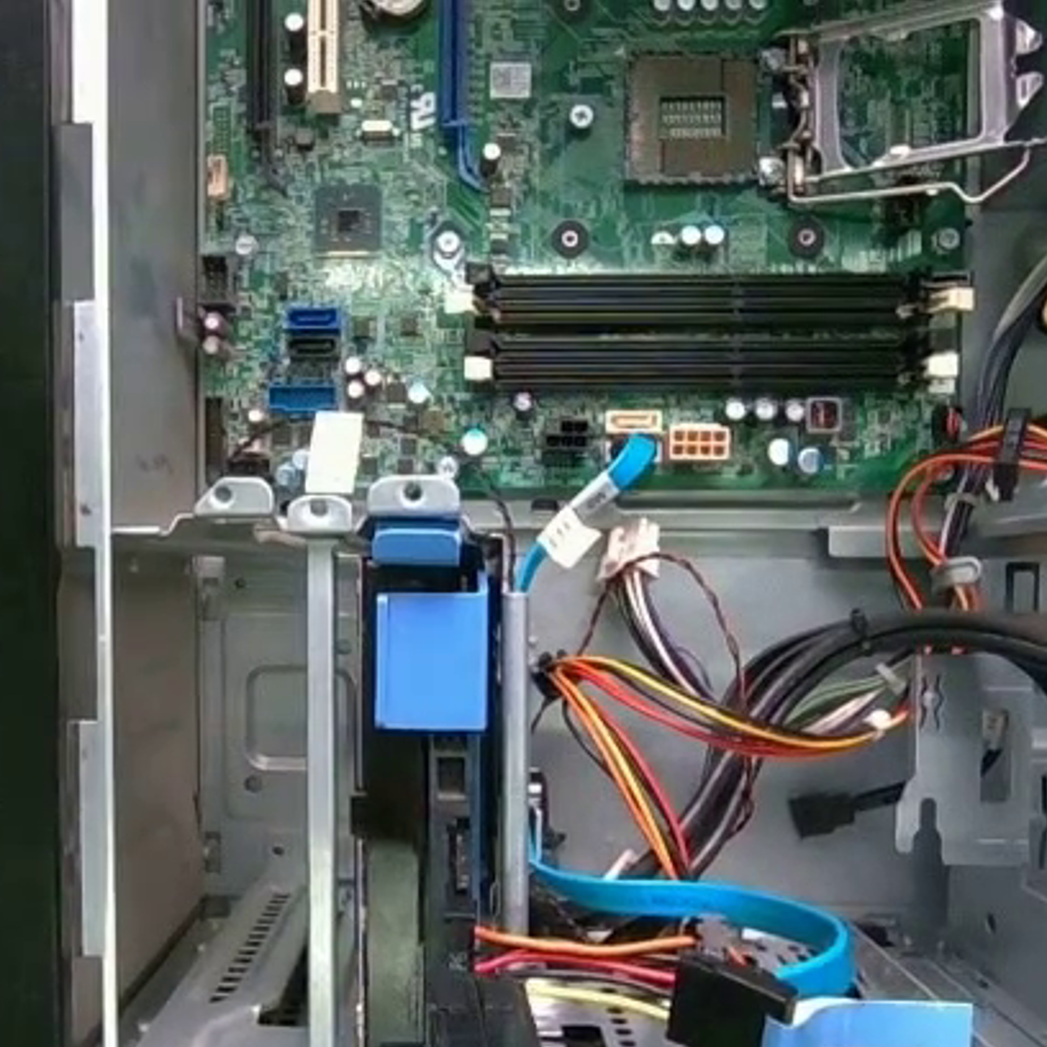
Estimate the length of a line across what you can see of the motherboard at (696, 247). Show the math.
Physical size ≈ 24.5 cm
Edge pixels: (204, 247), (963, 247)
Size in the image = 963 - 204 = 759 px
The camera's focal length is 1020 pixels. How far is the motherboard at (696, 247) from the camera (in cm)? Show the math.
Depth = focal length * physical size / size in the image = 1020 * 24.5 / 759 = 32.9 cm
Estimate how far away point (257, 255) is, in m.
0.333
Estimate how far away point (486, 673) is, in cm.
19.6
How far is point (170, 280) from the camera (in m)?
0.309
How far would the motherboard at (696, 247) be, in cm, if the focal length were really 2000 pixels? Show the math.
Depth = focal length * physical size / size in the image = 2000 * 24.5 / 759 = 64.6 cm
